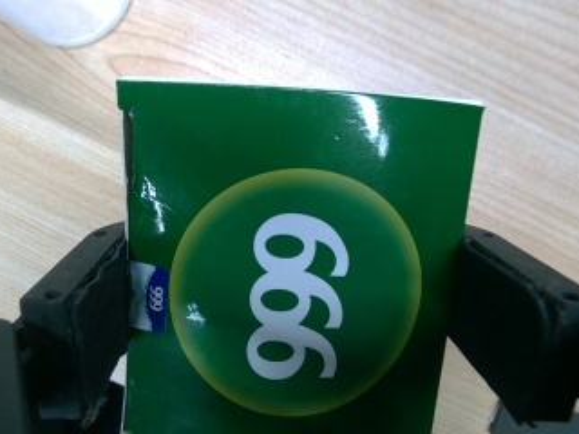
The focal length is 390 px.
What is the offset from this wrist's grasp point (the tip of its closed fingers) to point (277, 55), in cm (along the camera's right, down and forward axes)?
(-0.3, -7.7, 5.4)

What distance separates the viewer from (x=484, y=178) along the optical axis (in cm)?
18.3

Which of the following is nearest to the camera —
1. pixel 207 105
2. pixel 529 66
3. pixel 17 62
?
pixel 207 105

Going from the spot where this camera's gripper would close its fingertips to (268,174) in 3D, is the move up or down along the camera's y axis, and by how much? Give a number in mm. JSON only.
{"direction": "up", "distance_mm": 17}

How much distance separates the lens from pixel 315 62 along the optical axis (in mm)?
168

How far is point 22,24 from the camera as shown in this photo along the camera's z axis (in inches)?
6.05

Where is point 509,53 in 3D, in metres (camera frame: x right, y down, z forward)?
(0.093, -0.070, 0.177)

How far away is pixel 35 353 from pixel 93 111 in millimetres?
129

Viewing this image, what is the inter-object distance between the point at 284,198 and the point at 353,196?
14mm

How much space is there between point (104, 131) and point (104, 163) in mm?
14

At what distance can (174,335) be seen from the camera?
86mm

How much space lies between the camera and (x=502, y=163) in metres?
0.18

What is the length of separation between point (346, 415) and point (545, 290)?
0.163ft

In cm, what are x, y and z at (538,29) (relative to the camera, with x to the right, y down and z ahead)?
(10.5, -7.9, 17.7)

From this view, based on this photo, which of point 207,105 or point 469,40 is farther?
point 469,40

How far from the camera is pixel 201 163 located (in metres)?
0.08

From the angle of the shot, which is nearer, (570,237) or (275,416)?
(275,416)

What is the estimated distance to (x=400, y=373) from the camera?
0.301 feet

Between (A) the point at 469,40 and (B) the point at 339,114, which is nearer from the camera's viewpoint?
(B) the point at 339,114

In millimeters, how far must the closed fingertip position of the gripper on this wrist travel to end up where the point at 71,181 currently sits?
109

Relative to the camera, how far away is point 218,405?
0.293ft

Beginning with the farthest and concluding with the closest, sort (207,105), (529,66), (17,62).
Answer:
1. (529,66)
2. (17,62)
3. (207,105)

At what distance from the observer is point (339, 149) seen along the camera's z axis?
82 millimetres

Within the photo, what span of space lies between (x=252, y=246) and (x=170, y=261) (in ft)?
0.06

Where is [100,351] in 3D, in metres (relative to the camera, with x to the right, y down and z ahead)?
(-0.036, 0.026, 0.071)

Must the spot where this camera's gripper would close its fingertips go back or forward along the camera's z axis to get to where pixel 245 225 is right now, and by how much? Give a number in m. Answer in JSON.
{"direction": "back", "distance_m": 0.030}

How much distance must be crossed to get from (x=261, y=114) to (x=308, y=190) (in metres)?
0.02
